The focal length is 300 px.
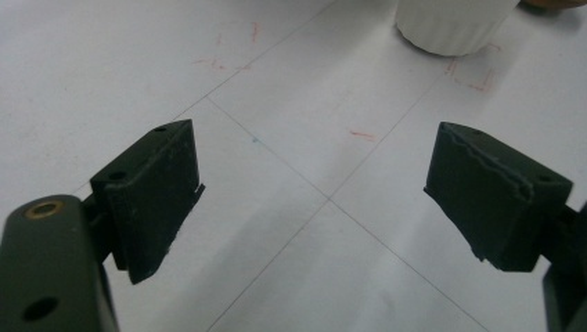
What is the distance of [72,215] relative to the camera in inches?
2.57

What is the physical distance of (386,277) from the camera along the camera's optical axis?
0.425 ft

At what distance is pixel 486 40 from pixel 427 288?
149mm

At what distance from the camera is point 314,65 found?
0.613 ft

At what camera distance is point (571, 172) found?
0.154 meters

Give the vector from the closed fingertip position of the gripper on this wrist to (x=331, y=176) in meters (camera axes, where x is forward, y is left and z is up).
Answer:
(0.044, -0.014, -0.010)

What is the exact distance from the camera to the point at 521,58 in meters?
0.191

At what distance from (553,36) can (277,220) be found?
222 mm

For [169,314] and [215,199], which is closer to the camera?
[169,314]

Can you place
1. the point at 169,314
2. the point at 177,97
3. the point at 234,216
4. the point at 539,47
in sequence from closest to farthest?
the point at 169,314 < the point at 234,216 < the point at 177,97 < the point at 539,47

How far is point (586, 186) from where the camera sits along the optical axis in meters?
0.151

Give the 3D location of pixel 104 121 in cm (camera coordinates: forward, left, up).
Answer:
(16.4, 10.4, 2.5)

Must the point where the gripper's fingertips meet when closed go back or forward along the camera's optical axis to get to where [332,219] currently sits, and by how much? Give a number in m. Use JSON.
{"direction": "forward", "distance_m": 0.033}

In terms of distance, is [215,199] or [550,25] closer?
[215,199]

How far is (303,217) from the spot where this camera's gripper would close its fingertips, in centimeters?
4.4

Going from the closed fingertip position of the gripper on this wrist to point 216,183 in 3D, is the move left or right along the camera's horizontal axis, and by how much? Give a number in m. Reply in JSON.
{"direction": "left", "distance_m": 0.043}

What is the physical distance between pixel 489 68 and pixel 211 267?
0.651ft

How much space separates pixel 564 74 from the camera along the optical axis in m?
0.185

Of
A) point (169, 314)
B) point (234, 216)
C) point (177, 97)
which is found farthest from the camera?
point (177, 97)

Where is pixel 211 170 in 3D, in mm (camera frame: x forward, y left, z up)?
(152, 42, -2)

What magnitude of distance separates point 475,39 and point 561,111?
0.065m

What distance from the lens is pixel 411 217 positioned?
5.60 inches

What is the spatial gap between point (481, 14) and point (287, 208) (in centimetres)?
14.4

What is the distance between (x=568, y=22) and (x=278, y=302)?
26.4 cm

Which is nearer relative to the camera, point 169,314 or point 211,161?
point 169,314

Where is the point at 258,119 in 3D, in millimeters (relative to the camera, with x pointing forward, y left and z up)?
(167, 20, 26)

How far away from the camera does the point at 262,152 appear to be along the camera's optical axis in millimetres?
157
